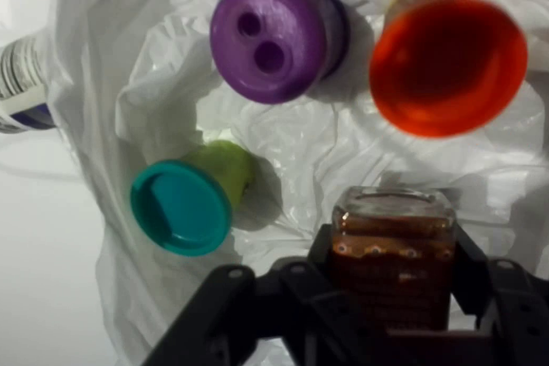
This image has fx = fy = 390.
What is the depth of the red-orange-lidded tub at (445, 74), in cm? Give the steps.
Actual span ≈ 5.1 cm
Opposite edges: (369, 69), (526, 69)
Apparent span = 526 - 369 = 157 px
Depth = focal length · actual span / apparent span = 390 · 5.1 / 157 = 12.7 cm
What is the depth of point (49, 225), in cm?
30.0
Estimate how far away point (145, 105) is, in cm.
18.7
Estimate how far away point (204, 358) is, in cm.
8.5
